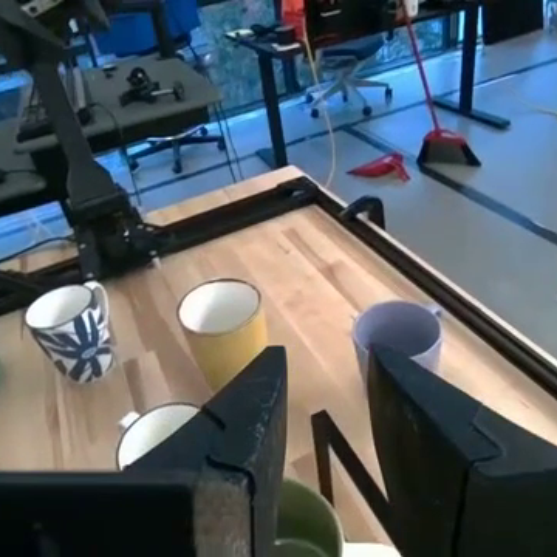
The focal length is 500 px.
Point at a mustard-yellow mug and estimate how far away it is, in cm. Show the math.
Position in the image: (220, 311)
Edges: (188, 347), (262, 310)
Apparent span = sqrt((262 - 188)**2 + (347 - 310)**2) = 83 px
True span ~ 8.7 cm
Depth = focal length * true span / apparent span = 500 * 8.7 / 83 = 52.4 cm
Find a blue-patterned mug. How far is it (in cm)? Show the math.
Position in the image: (65, 317)
Edges: (62, 287), (79, 383)
Apparent span = sqrt((79 - 62)**2 + (383 - 287)**2) = 97 px
True span ~ 12.3 cm
Depth = focal length * true span / apparent span = 500 * 12.3 / 97 = 63.4 cm
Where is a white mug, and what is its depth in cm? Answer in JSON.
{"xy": [149, 427], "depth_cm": 44.6}
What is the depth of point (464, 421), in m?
0.07
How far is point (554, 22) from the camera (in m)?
4.89
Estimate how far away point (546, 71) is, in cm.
394.0
